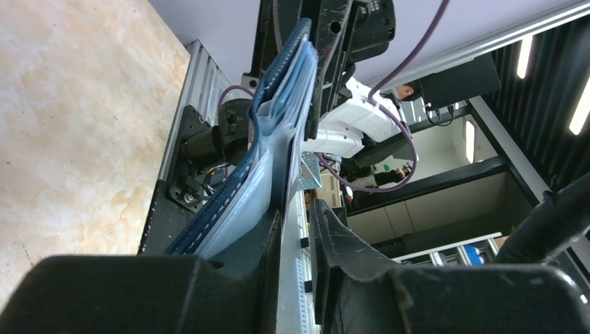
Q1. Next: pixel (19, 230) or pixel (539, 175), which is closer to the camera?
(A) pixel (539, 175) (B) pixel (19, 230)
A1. (B)

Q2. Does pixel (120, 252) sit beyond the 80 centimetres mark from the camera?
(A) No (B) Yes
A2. (A)

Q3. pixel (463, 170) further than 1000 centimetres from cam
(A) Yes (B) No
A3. (B)

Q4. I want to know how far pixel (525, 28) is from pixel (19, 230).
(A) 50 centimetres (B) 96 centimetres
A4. (B)

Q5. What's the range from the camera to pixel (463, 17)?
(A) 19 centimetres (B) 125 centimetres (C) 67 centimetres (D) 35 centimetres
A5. (C)

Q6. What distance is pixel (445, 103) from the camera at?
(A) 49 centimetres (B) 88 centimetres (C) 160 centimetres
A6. (B)

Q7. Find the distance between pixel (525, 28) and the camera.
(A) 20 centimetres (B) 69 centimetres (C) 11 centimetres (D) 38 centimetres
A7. (B)

